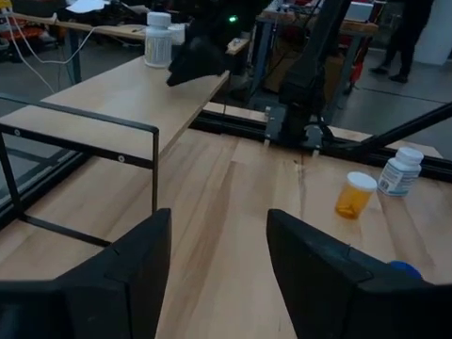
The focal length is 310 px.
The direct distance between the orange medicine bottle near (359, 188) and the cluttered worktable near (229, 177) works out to 21.4 cm.
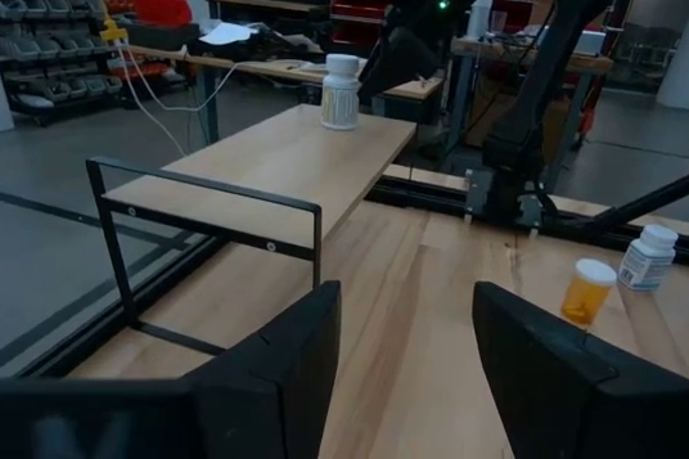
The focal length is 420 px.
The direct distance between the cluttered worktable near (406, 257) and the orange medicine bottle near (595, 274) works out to 23.7 cm.
